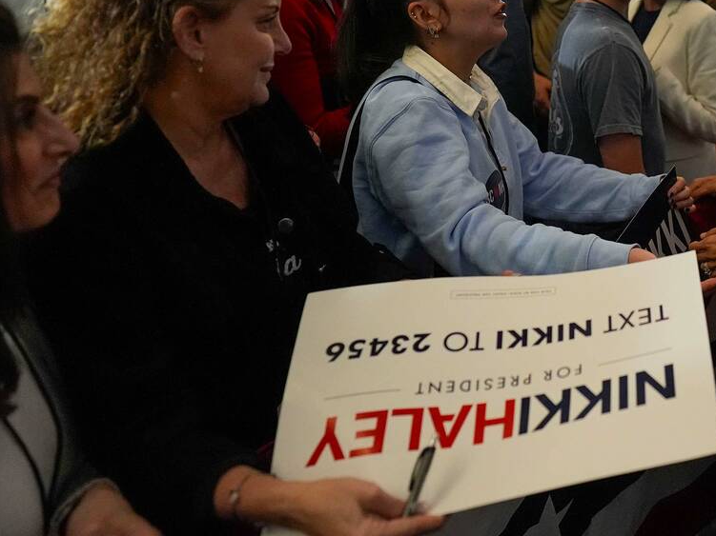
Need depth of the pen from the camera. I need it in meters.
1.65
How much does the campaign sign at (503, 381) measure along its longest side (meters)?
0.60
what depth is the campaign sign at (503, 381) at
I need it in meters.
1.75
